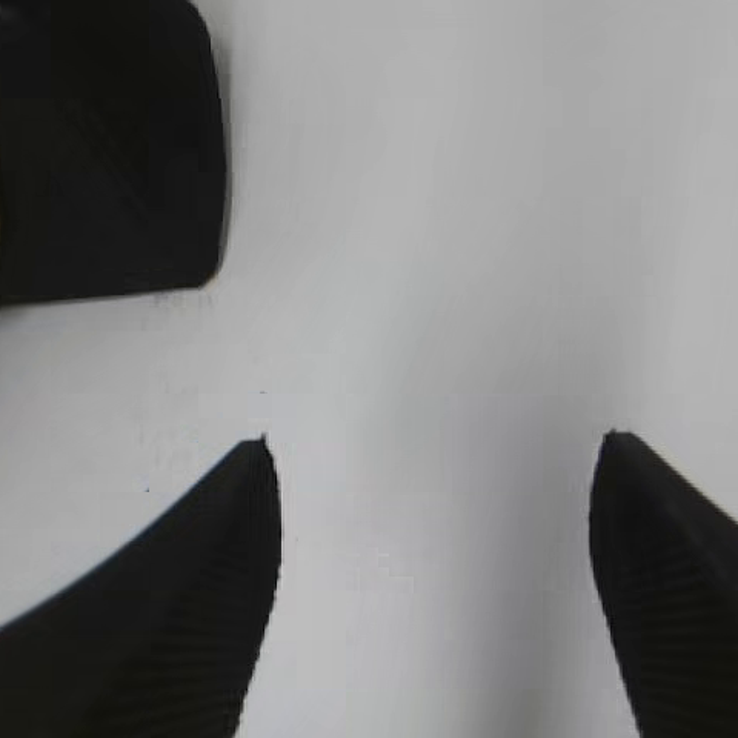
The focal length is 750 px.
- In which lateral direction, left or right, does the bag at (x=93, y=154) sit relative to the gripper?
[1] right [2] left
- [2] left
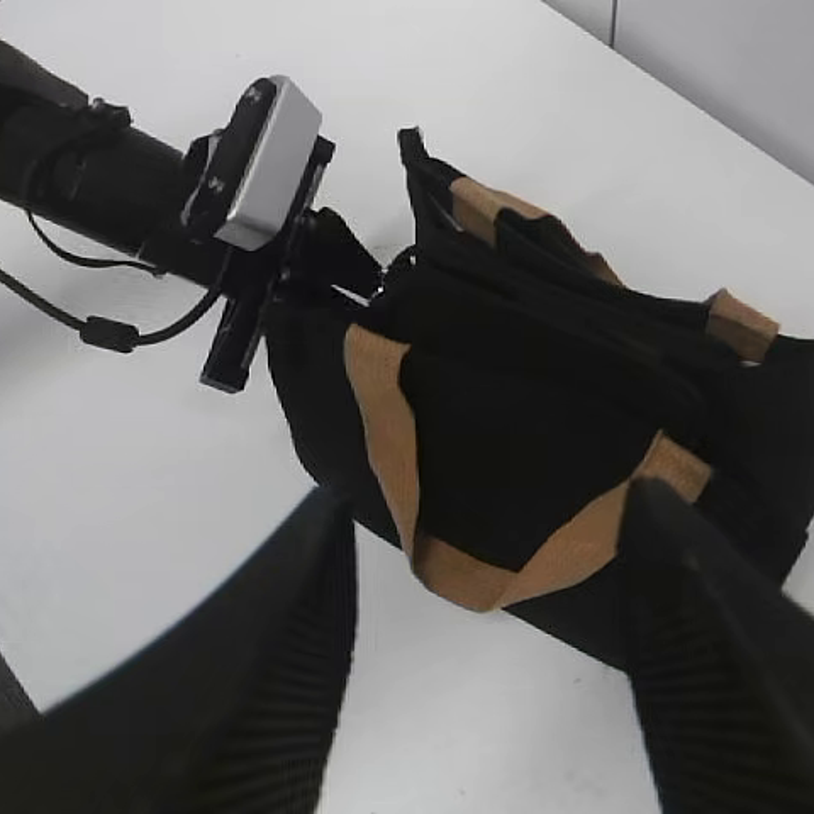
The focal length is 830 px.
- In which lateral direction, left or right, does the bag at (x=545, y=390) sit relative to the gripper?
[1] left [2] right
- [2] right
